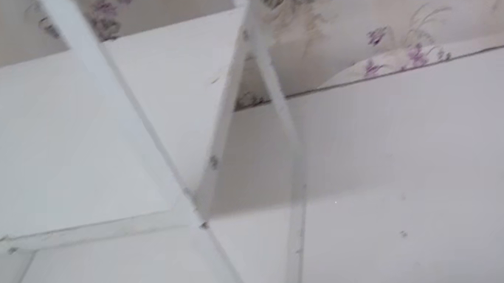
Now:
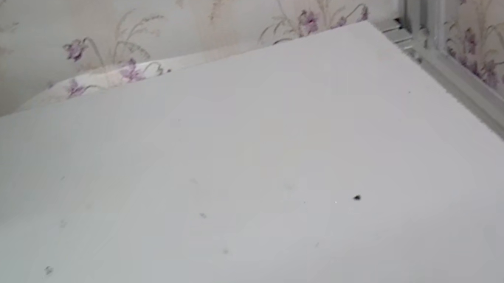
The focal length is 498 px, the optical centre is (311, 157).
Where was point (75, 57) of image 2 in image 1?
[375, 42]
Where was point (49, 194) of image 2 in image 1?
[385, 169]
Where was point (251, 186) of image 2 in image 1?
out of view
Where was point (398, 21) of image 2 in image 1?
out of view
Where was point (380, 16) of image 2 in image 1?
out of view
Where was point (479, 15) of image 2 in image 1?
out of view
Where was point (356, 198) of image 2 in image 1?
out of view
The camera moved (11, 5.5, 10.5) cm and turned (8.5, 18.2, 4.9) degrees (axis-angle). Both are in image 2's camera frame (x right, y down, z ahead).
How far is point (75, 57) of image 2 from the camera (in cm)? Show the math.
Match in image 1: (375, 42)
Lens distortion: small, but non-square pixels can throw off triangulation
Estimated depth ≈ 48.9 cm
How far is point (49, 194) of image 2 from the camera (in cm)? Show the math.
Match in image 1: (385, 169)
Lens distortion: small
Corrected for the turn = (385, 169) rotated by (-8.5, -18.2, -4.9) degrees = (229, 245)
Disparity in x = 229 - 49 = 180 px
Pixels from centre = 229 - 311 = -82 px
Depth = (focal length × move right - pixels from centre × move ahead) / disparity = (498 × 11 - (-82) × 10.5) / 180 = (5478 - (-861)) / 180 = 6339 / 180 = 35.2 cm
